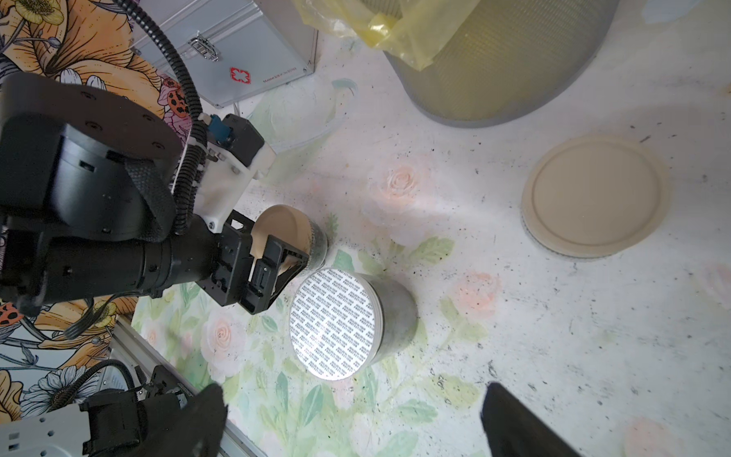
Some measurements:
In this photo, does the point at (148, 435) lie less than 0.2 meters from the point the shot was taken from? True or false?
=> False.
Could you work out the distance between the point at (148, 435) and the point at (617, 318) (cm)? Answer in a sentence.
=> A string stretched from the point at (148, 435) to the point at (617, 318) would measure 55.3 centimeters.
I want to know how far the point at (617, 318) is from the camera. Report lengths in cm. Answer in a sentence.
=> The distance between the lens and the point at (617, 318) is 23.9 centimeters.
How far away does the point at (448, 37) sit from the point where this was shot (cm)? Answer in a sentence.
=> The point at (448, 37) lies at roughly 18.1 centimeters from the camera.
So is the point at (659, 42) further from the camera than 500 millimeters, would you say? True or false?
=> False.
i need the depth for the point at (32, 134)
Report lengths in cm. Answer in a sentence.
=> The distance between the lens and the point at (32, 134) is 12.9 centimeters.
